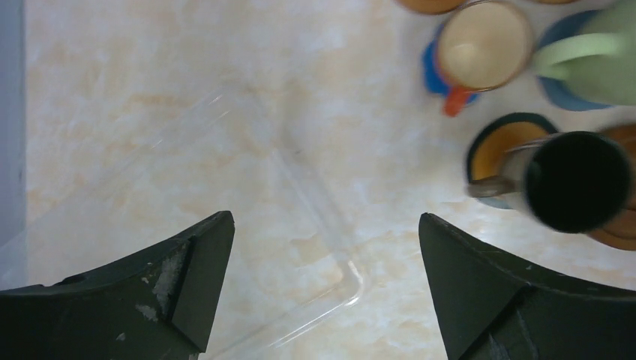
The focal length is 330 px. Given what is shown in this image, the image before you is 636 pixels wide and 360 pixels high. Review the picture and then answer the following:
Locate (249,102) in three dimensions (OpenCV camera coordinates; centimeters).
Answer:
(-7.3, -7.6, 31.8)

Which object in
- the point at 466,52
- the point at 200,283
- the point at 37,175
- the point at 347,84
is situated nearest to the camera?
the point at 200,283

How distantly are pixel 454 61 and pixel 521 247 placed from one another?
0.186 m

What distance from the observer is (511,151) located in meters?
0.283

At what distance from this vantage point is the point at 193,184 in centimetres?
33.3

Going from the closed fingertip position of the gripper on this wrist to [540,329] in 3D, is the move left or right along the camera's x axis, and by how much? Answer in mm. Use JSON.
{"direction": "right", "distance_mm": 44}

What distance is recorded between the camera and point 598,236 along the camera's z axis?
0.282 metres

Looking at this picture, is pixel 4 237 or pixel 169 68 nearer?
pixel 169 68

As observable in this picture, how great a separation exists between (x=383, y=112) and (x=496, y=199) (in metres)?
0.130

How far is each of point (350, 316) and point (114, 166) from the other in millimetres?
293

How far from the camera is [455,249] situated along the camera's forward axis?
0.107 m

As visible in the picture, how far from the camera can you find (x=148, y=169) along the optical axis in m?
0.337

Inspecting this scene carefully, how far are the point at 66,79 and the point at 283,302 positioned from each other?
0.328m

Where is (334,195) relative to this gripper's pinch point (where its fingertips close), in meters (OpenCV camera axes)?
(0.011, -0.004, 0.168)

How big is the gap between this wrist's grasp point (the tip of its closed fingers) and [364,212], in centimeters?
17.1

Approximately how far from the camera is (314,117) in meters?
0.312

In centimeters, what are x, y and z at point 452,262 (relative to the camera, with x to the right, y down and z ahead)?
(4.4, 2.8, 10.9)

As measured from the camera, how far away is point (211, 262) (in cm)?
12.2

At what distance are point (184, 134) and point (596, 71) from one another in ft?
1.142

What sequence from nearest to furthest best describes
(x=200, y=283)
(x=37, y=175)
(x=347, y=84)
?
(x=200, y=283), (x=347, y=84), (x=37, y=175)

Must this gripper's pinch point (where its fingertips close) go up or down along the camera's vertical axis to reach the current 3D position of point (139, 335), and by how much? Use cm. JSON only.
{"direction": "down", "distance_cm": 1.7}

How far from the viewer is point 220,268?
133 mm

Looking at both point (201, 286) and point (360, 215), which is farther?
point (360, 215)

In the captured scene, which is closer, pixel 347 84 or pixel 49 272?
pixel 347 84

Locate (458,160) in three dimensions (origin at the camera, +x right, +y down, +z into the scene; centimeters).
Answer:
(12.5, -1.9, 30.0)

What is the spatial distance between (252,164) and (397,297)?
0.639ft

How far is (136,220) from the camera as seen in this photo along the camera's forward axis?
1.131 ft
